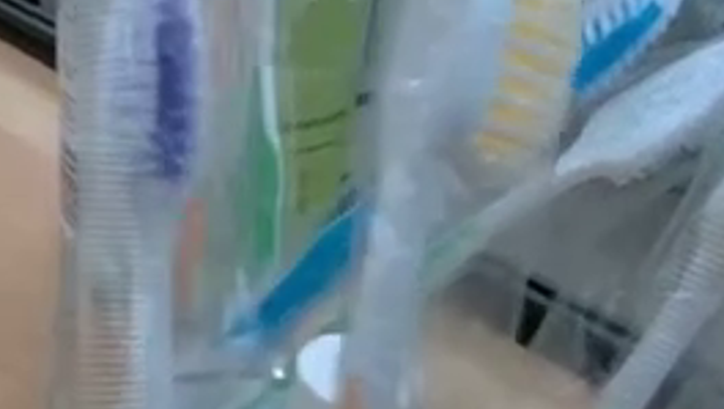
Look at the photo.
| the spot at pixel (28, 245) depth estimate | 13.4 in |
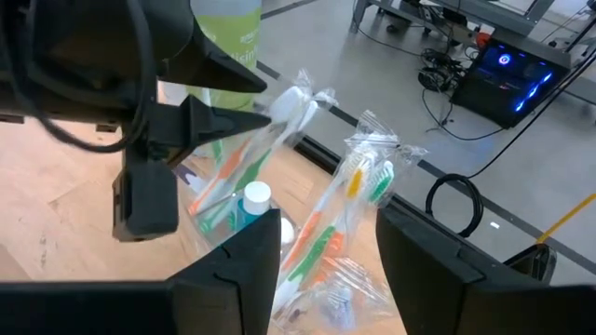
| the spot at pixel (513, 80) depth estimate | 76.9 in |
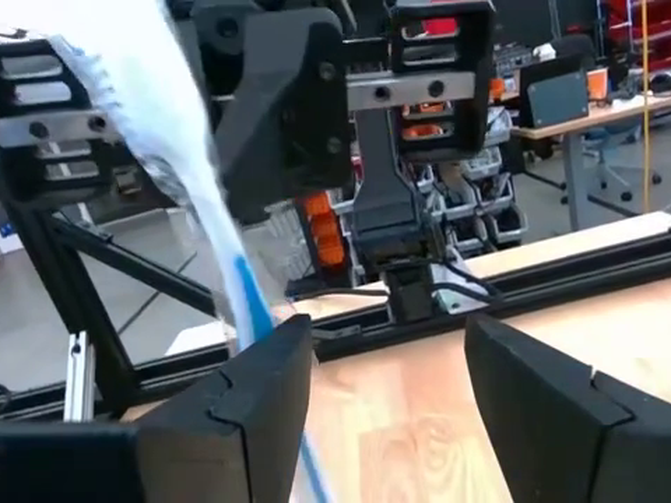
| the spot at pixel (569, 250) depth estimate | 22.7 in |
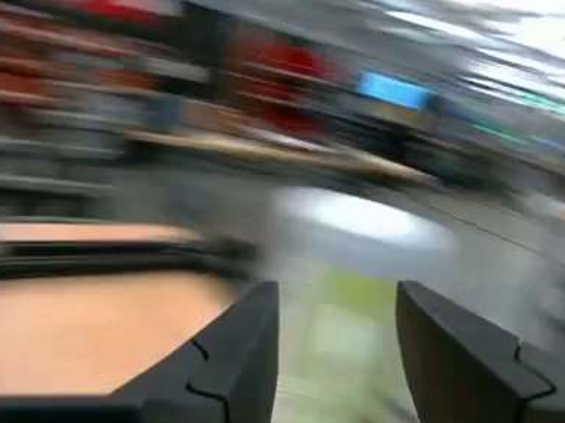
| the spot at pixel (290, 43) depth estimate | 154.2 in |
